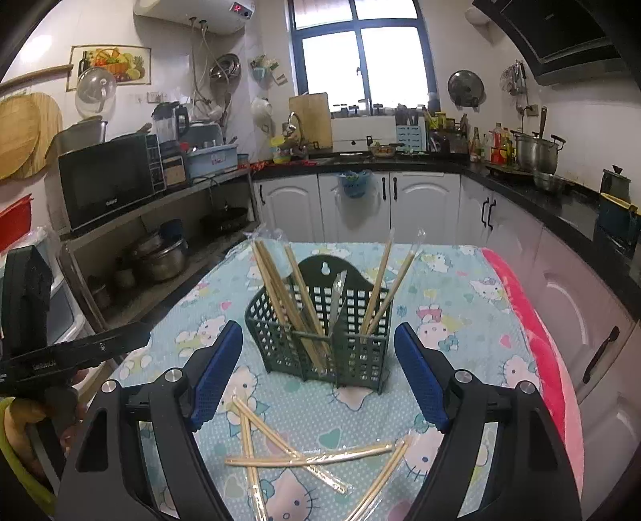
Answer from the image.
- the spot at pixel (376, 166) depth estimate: 125 cm
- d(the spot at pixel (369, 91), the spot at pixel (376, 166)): 90 cm
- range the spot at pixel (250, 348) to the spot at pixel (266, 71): 202 cm
